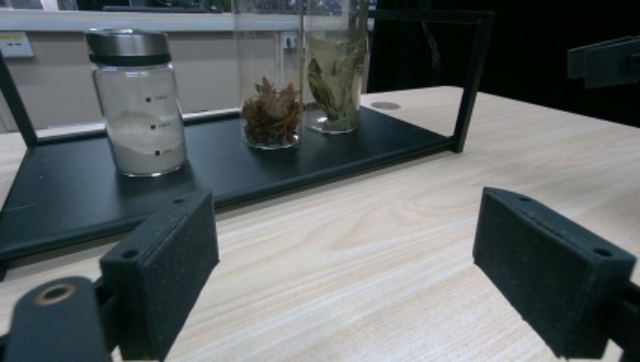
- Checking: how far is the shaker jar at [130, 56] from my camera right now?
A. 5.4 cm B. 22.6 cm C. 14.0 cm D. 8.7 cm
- B
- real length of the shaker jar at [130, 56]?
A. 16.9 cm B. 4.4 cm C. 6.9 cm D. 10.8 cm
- D
